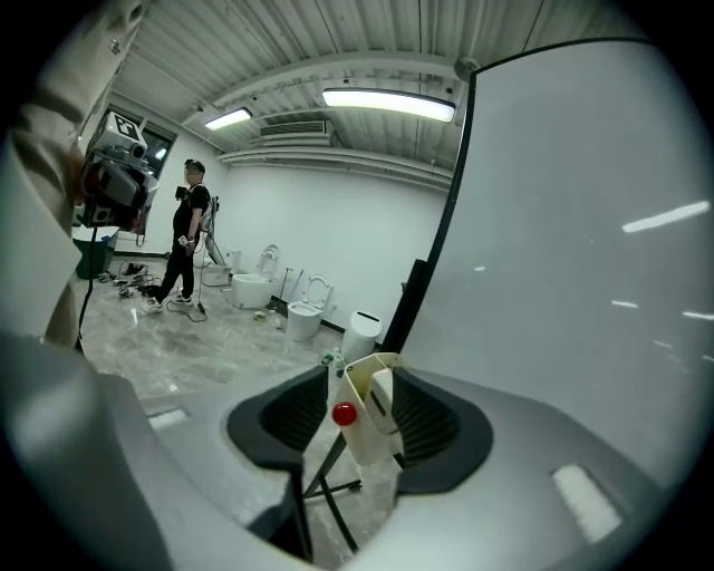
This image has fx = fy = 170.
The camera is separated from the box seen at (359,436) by 0.16 m.
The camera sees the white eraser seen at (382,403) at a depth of 0.14 m.
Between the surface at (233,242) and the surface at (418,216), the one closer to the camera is the surface at (418,216).
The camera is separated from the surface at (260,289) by 2.26 m.
